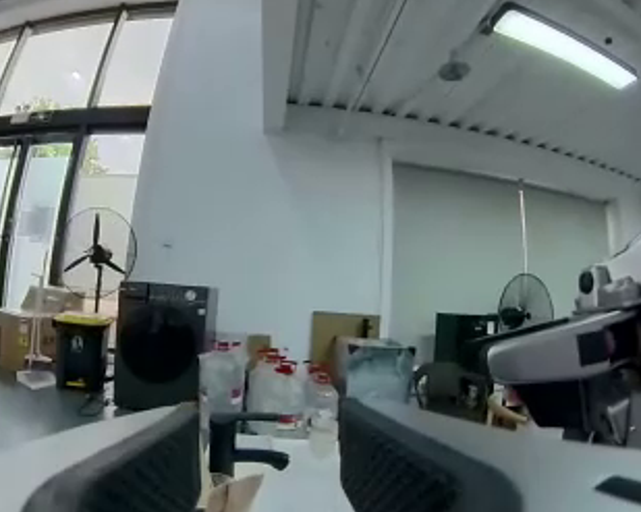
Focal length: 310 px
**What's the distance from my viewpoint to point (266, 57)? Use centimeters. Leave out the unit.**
179.4

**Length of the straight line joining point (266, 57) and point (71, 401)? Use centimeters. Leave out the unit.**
258.0

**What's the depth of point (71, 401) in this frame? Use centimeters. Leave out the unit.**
151.3

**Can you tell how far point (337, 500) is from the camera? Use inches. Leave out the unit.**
19.0

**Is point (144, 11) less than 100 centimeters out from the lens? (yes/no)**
No

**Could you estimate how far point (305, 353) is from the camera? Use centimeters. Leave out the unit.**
259.3

